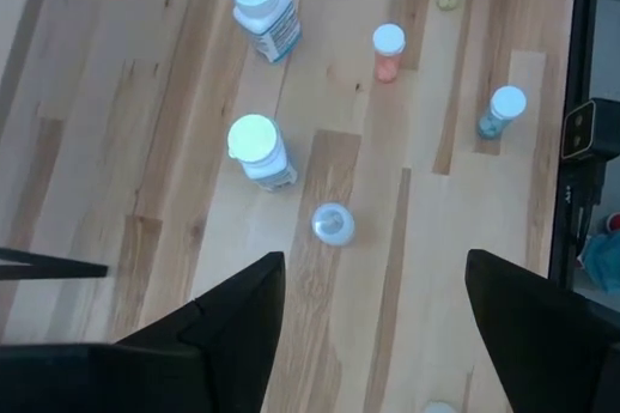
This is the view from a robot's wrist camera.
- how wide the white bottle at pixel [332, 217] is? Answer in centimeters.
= 3.3
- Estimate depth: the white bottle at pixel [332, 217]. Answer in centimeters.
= 31.0
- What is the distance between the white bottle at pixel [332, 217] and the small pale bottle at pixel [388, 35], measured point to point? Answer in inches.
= 6.4
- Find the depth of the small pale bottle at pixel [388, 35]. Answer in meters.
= 0.329
